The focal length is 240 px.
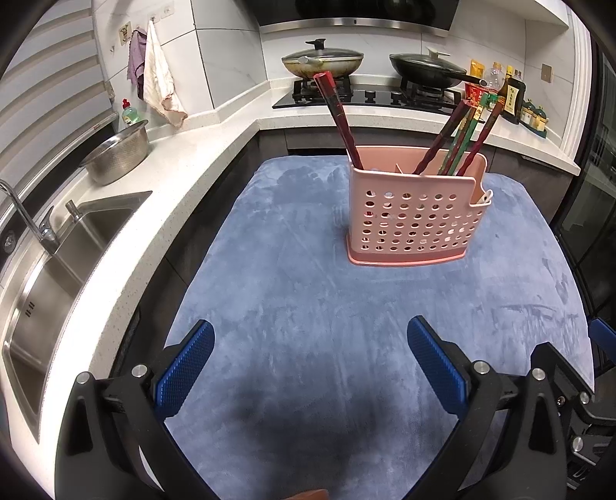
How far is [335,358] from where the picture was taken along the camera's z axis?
0.797 ft

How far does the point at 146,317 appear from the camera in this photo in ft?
0.987

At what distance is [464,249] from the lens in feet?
0.992

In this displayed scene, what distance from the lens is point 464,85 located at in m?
0.739

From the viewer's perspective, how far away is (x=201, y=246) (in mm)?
467

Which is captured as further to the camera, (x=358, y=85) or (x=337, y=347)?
(x=358, y=85)

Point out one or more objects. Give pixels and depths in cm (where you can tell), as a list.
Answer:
- blue cloth (308,308): 28.8 cm
- steel colander (119,154): 47.8 cm
- sink (58,269)
- white counter (162,200): 38.3 cm
- pink perforated utensil holder (416,215): 24.9 cm

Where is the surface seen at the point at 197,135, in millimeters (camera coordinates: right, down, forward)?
(-347, -357, 622)

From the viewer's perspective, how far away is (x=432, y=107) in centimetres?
63.9

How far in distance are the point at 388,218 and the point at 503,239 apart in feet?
0.876

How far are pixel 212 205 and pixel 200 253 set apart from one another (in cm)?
10.7

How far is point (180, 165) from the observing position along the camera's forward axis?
1.567 feet

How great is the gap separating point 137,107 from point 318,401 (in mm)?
1026

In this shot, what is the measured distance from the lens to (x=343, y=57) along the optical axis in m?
0.620

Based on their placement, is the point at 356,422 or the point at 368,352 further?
the point at 368,352

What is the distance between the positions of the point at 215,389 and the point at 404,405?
0.698ft

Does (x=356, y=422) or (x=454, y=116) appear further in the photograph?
(x=356, y=422)

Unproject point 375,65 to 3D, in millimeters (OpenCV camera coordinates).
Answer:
(331, -905, 873)
